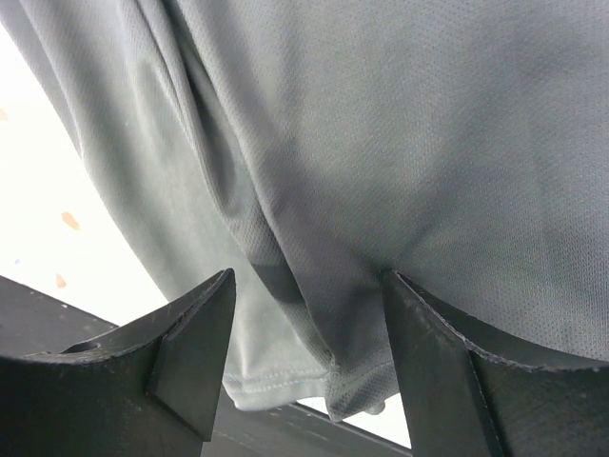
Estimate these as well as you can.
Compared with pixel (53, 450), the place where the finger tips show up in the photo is higher.
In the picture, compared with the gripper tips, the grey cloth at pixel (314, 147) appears higher.
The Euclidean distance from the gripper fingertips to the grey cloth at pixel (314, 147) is 2.0 inches.
